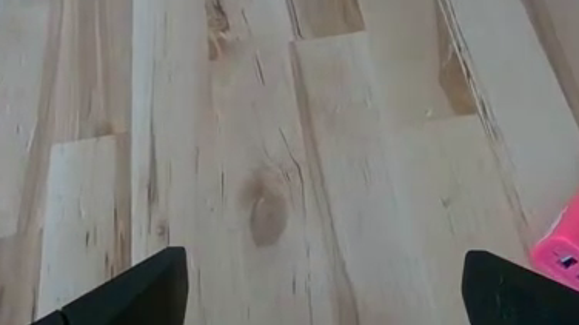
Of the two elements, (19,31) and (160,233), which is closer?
(160,233)

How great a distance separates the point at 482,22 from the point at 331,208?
0.138 metres

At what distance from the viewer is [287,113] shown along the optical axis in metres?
0.260

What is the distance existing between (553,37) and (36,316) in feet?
0.960

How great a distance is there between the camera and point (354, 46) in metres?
0.277

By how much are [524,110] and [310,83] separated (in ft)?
0.354

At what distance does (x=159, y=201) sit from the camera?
241 millimetres

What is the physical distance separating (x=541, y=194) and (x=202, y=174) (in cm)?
15.9

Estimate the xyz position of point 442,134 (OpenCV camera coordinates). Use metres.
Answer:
(0.075, -0.013, 0.247)

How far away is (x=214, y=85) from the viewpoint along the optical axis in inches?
10.71

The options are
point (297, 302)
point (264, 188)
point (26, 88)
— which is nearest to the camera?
point (297, 302)

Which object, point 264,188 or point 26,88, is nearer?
point 264,188

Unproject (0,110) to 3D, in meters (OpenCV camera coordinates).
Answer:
(-0.161, -0.029, 0.275)

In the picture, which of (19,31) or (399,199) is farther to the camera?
(19,31)

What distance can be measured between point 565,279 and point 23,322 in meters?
0.236

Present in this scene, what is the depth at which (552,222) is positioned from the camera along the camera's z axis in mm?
222

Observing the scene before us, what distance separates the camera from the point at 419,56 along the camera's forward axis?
27.1 cm

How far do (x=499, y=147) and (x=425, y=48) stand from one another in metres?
0.068

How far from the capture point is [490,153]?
0.240 m

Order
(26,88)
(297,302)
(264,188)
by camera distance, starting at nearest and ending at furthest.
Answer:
1. (297,302)
2. (264,188)
3. (26,88)

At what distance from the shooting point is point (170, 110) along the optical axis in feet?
0.875

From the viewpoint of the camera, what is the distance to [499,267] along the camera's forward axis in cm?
9.4

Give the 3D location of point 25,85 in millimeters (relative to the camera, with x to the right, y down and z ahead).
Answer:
(-150, -44, 282)
